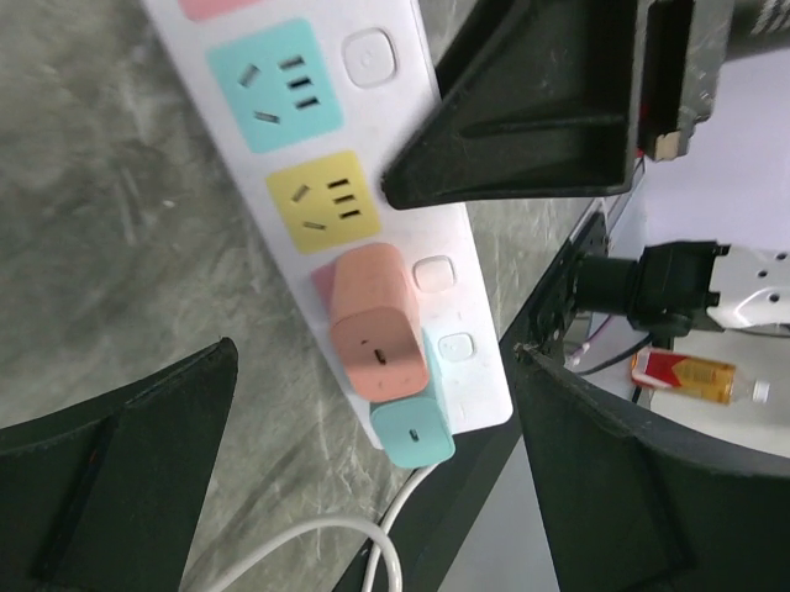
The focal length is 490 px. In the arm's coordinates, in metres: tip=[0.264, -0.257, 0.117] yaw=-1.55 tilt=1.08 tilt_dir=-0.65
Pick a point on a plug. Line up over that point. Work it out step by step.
Plug: at (374, 311)
Spot straight below the gripper: (339, 348)
Error right in the picture: about 0.005 m
Error up in the picture: about 0.013 m
Picture right, in the arm's axes = (cos(yaw), sin(yaw)) = (cos(-1.55), sin(-1.55)) = (0.021, -1.000)
Picture up, in the arm's axes = (-sin(yaw), cos(yaw)) = (1.000, 0.021)
Move = error right * picture right + error up * picture up = 0.005 * (0.021, -1.000) + 0.013 * (1.000, 0.021) = (0.013, -0.005) m
Goal = tip + move = (0.264, -0.257) + (0.013, -0.005) = (0.277, -0.262) m
Distance to move = sqrt(0.013^2 + (-0.005)^2) = 0.014 m
Lined up to begin with (within 0.02 m)? 0.014 < 0.02, so yes
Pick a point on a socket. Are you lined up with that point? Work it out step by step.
Socket: at (269, 73)
Spot straight below the gripper: (339, 348)
Error right in the picture: about -0.014 m
Error up in the picture: about 0.086 m
Picture right, in the arm's axes = (cos(yaw), sin(yaw)) = (cos(-1.55), sin(-1.55)) = (0.021, -1.000)
Picture up, in the arm's axes = (-sin(yaw), cos(yaw)) = (1.000, 0.021)
Move = error right * picture right + error up * picture up = -0.014 * (0.021, -1.000) + 0.086 * (1.000, 0.021) = (0.086, 0.016) m
Goal = tip + move = (0.264, -0.257) + (0.086, 0.016) = (0.350, -0.241) m
Distance to move = sqrt(0.086^2 + 0.016^2) = 0.087 m
Lined up (within 0.02 m)? 0.087 >= 0.02, so no
